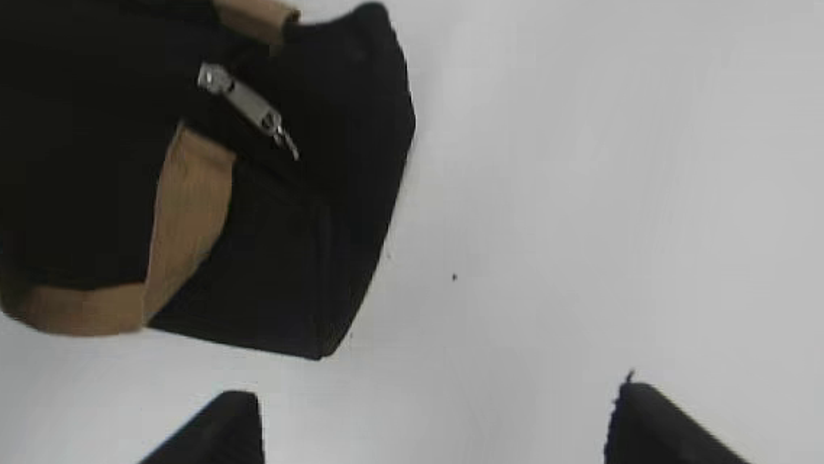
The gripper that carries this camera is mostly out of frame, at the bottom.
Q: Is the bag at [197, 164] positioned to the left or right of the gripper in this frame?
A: left
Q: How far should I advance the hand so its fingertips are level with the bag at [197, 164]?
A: 15.2 cm
